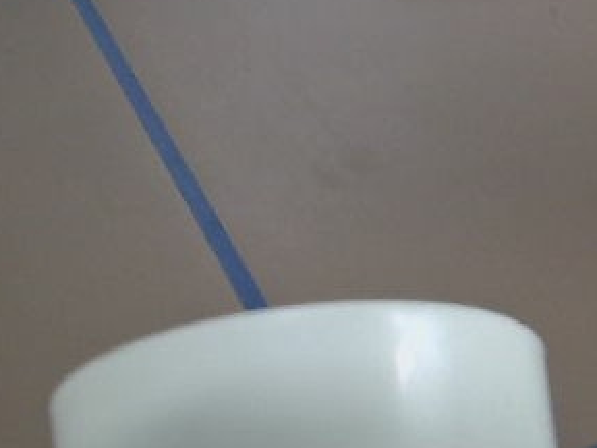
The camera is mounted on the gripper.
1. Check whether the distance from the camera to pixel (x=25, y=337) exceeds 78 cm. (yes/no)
no
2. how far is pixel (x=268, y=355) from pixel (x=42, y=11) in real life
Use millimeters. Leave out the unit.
448
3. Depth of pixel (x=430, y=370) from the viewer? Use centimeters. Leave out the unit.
10.2
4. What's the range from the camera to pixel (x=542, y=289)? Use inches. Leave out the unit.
16.8
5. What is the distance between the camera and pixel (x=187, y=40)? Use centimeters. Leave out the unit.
51.5
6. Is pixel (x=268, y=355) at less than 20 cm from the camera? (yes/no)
yes
